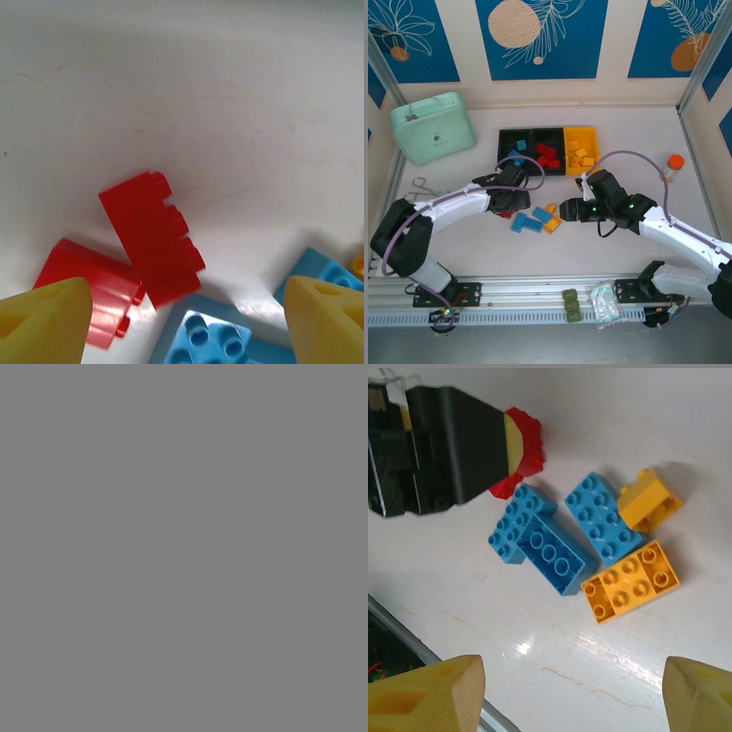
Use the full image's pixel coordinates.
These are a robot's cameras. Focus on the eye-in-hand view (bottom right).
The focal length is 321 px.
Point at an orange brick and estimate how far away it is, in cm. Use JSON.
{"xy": [631, 580], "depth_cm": 20.6}
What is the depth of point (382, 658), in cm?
39.9
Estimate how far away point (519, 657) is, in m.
0.28
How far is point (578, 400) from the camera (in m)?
0.26
